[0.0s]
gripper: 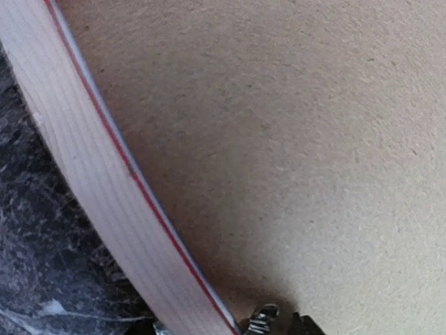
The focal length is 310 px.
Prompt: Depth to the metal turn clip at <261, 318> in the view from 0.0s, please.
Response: 9.3 centimeters

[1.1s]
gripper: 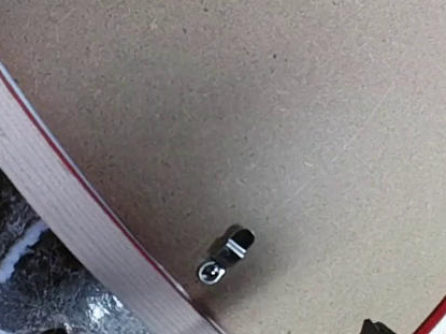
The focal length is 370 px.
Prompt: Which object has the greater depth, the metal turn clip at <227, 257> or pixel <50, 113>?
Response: The metal turn clip at <227, 257>

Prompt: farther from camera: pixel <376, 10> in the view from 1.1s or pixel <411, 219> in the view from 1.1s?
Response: Pixel <411, 219> in the view from 1.1s

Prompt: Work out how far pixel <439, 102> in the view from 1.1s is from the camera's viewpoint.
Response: 14.7 centimeters

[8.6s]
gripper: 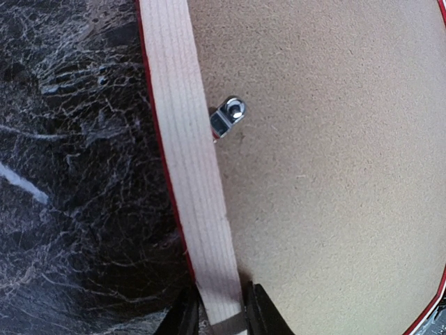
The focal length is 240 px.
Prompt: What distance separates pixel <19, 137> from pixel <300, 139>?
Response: 11.5 centimeters

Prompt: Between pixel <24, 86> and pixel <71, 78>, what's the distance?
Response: 2.1 centimeters

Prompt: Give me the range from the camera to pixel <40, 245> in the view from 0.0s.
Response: 8.9 centimeters

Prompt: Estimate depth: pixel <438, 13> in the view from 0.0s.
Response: 8.7 centimeters

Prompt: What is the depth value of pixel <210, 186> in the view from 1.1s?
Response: 11.8 centimeters

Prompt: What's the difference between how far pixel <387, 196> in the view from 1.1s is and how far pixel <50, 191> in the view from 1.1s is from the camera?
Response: 4.5 centimeters

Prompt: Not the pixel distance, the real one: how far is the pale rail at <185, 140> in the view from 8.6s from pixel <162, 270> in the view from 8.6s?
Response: 5.6 centimeters

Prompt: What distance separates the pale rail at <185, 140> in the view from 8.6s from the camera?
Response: 8.0 centimeters

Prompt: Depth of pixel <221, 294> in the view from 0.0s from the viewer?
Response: 9.2 centimeters

